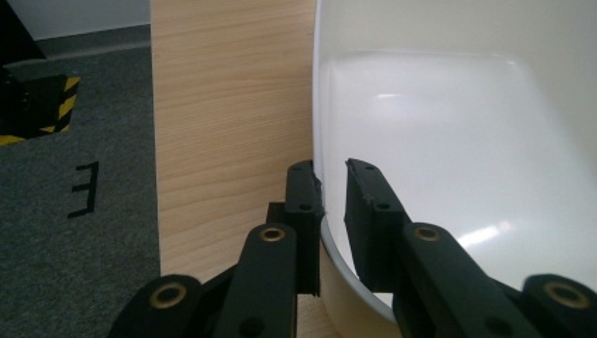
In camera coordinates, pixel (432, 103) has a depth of 261 millimetres.
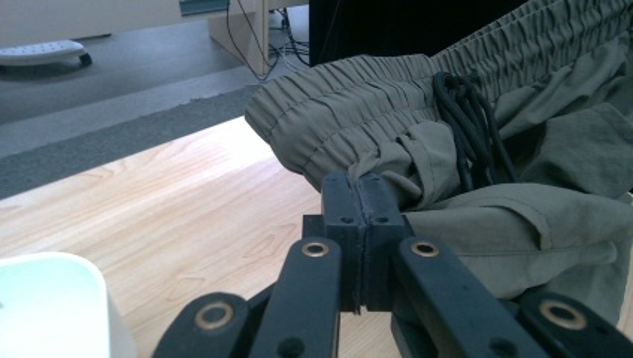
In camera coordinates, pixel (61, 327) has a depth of 237 millimetres.
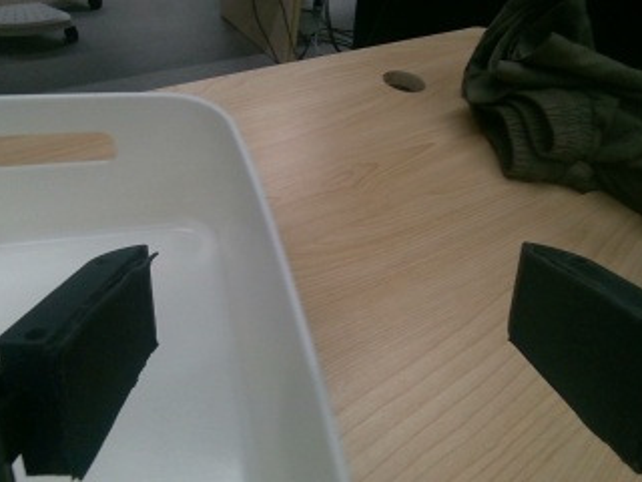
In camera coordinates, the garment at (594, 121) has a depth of 380 millimetres.
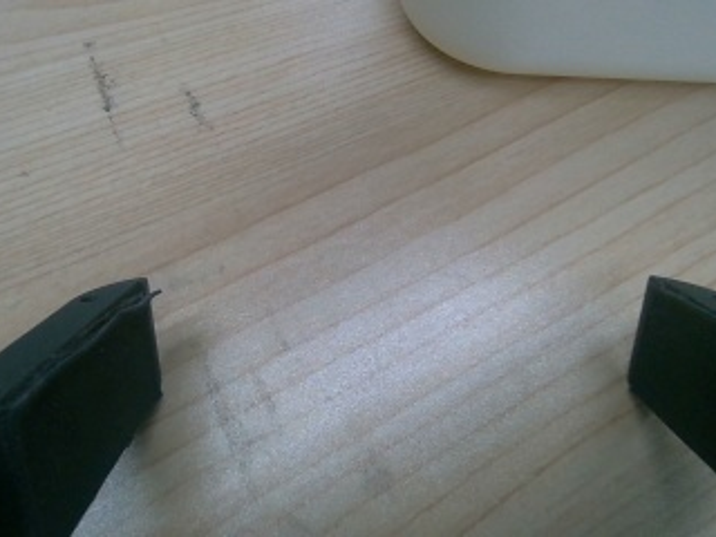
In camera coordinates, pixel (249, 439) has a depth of 92 millimetres.
